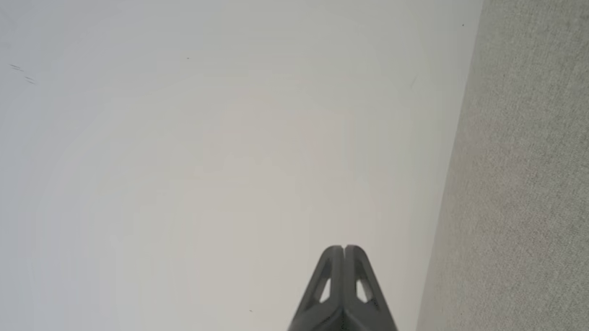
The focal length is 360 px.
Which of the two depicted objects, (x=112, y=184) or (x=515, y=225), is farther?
(x=112, y=184)

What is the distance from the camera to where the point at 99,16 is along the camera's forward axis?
20.02 inches

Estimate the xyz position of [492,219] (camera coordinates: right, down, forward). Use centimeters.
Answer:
(15.5, 4.2, 26.0)

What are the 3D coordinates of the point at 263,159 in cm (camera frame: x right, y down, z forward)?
(-4.7, -0.9, 58.1)

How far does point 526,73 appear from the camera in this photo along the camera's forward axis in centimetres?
22.6

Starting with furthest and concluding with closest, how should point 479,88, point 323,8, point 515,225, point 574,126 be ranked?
1. point 323,8
2. point 479,88
3. point 515,225
4. point 574,126

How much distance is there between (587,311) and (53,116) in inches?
25.50

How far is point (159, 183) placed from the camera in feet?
1.97

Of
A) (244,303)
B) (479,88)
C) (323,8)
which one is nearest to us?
(479,88)

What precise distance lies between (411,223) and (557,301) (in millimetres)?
470

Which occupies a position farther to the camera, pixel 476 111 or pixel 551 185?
pixel 476 111

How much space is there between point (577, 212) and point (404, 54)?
40.2 cm

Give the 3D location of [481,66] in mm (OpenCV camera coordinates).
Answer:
(170, -91, 311)

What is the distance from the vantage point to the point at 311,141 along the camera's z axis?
0.56 m

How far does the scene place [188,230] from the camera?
625 millimetres

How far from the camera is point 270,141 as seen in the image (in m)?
0.57

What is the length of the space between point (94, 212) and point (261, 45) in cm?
37.9

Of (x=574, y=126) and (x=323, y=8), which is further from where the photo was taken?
(x=323, y=8)

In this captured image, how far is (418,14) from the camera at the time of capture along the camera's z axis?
50.3 cm

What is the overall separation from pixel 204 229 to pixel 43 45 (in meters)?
0.34

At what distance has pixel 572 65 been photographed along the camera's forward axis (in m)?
0.18

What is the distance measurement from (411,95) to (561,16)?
35.2cm

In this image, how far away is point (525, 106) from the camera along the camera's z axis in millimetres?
224
